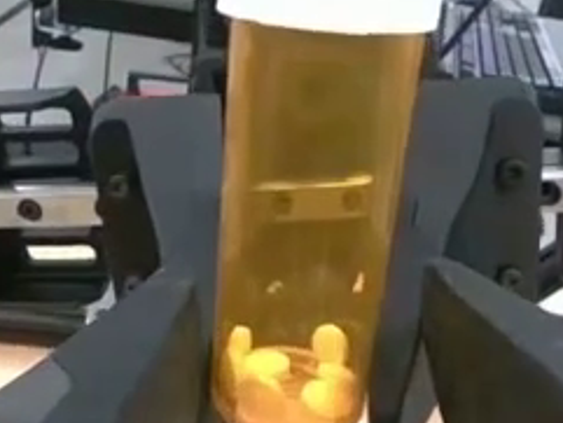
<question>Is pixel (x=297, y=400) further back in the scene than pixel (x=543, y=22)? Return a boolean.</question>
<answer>false</answer>
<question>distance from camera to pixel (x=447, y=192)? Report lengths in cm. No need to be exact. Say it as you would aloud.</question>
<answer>fourteen centimetres</answer>
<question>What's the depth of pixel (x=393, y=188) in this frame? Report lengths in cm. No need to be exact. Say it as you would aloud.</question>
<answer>nine centimetres</answer>
